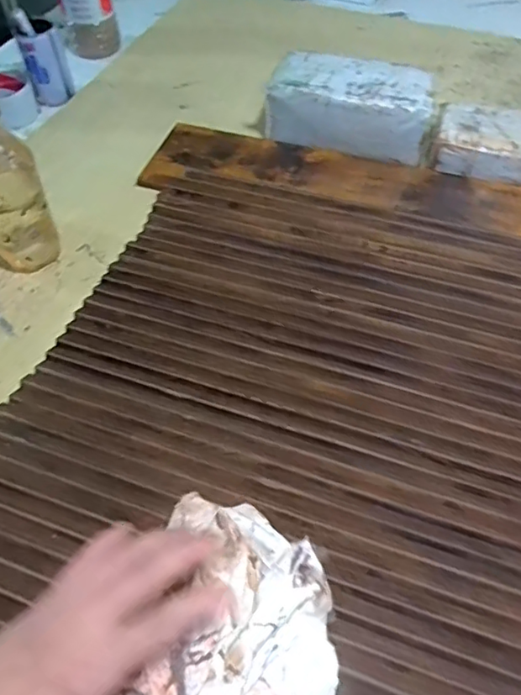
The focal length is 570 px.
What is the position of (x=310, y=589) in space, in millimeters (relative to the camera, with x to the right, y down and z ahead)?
(33, 160, 400)

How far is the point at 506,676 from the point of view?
0.408 metres

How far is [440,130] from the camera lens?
723mm

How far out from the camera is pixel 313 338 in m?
0.570

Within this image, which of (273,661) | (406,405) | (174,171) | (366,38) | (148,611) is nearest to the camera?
(148,611)

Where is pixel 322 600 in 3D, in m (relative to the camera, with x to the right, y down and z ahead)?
(0.041, 0.165, 0.397)

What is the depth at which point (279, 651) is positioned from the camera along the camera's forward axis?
1.262 ft

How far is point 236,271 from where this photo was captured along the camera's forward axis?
0.613m

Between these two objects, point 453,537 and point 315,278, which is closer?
point 453,537

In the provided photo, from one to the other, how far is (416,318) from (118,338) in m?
0.300

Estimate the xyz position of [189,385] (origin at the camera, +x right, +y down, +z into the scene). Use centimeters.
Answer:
(-6.7, 3.4, 53.9)

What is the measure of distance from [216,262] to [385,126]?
11.67 inches

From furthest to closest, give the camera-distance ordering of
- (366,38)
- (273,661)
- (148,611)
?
(366,38) → (273,661) → (148,611)

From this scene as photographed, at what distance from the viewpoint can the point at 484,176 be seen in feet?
2.331

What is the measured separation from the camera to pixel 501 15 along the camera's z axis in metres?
1.023

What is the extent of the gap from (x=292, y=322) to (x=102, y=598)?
12.45 inches

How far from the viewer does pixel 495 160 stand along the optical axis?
27.44 inches

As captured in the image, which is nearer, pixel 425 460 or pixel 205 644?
pixel 205 644

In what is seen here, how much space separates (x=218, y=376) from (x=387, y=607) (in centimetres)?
23.6

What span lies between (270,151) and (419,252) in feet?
0.899

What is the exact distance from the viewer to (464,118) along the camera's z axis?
72.8 centimetres

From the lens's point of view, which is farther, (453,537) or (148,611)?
(453,537)

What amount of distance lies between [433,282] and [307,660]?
0.378 m
